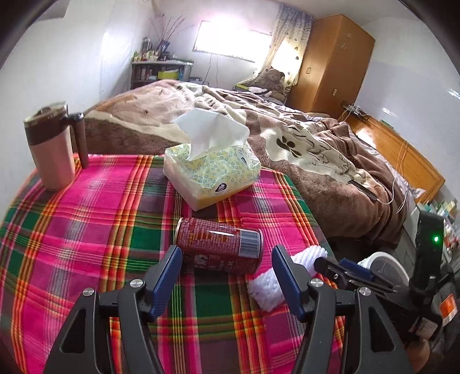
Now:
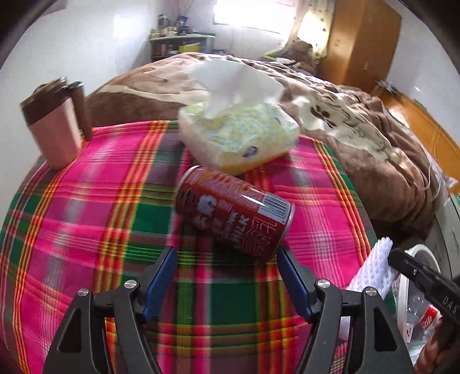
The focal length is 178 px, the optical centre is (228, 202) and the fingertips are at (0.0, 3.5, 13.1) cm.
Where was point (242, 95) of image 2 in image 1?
[216, 141]
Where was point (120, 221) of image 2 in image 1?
[119, 240]
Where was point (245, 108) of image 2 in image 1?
[218, 151]
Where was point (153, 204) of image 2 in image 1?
[146, 227]
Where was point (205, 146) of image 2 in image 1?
[186, 183]
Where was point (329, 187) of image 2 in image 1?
[286, 212]
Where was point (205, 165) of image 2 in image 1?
[185, 197]
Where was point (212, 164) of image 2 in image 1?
[191, 197]
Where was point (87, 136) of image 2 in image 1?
[83, 164]
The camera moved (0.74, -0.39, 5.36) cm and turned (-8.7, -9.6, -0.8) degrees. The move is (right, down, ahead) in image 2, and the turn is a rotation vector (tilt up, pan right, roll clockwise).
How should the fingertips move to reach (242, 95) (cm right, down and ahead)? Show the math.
Match in image 1: (216, 141)
Lens distortion: too large to triangulate
Depth ≈ 17.5 cm
Right of the camera ≈ 1.6 cm
Down from the camera ≈ -12.1 cm
From the fingertips = (right, down, depth) − fingertips = (1.6, -12.1, 17.5) − (0.0, 3.5, 13.1) = (1.6, -15.6, 4.4) cm
Between the fingers? no
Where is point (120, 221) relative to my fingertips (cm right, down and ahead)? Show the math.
Match in image 1: (119, 240)
Lens distortion: too large to triangulate
Depth ≈ 14.7 cm
Right of the camera ≈ -10.4 cm
Down from the camera ≈ 1.9 cm
From the fingertips = (right, down, depth) − fingertips = (-10.4, 1.9, 14.7) − (0.0, 3.5, 13.1) = (-10.4, -1.6, 1.6) cm
Between the fingers? no
